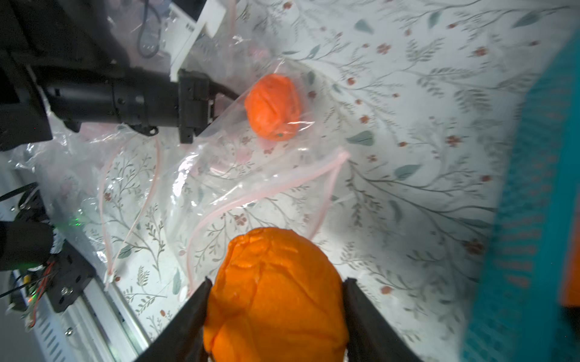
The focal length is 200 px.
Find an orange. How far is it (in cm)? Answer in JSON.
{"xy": [275, 317], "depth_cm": 7.0}
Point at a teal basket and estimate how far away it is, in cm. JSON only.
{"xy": [522, 333], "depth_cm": 12.5}
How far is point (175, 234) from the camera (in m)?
0.280
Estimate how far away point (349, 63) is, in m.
0.285
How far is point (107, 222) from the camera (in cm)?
31.1
